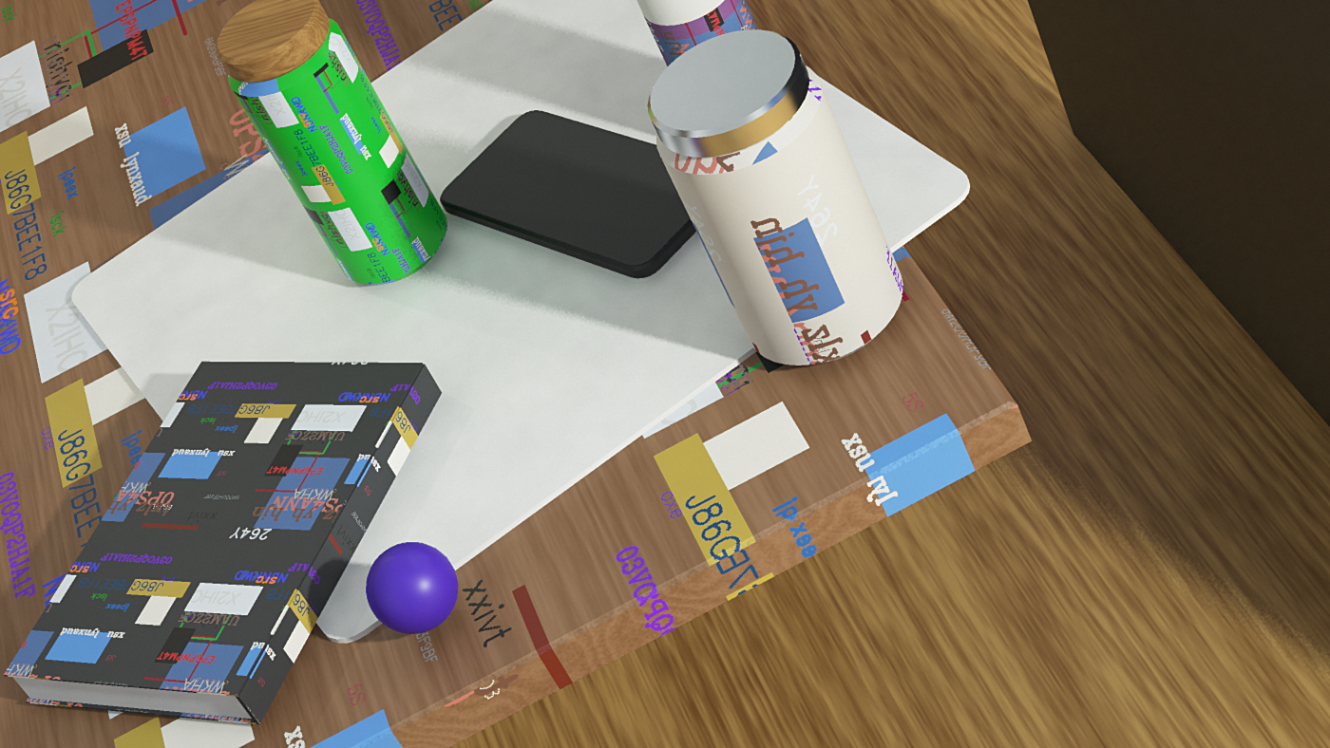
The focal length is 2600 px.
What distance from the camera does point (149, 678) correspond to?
3.749 ft

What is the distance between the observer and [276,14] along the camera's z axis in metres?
1.248

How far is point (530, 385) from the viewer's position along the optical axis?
1.224 metres

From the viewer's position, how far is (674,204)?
1.269 meters

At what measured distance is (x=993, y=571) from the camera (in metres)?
2.023

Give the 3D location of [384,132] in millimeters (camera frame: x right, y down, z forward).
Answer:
(-138, -119, 1279)

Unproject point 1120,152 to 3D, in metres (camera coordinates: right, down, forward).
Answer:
(0.389, -0.189, 2.218)

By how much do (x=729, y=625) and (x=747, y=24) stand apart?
907mm

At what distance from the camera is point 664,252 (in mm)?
1248

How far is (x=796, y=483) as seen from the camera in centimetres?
111.5

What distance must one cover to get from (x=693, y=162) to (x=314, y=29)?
243 mm

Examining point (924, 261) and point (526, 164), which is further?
point (924, 261)

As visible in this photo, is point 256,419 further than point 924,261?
No

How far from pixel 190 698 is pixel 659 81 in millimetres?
338

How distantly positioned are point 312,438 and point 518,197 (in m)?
0.181

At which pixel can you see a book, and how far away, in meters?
(226, 539), 1.192 meters

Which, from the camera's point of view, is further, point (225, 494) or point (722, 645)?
point (722, 645)

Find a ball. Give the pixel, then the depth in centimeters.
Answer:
[411, 588], 110.3 centimeters

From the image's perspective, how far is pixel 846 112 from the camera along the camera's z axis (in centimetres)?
128.5
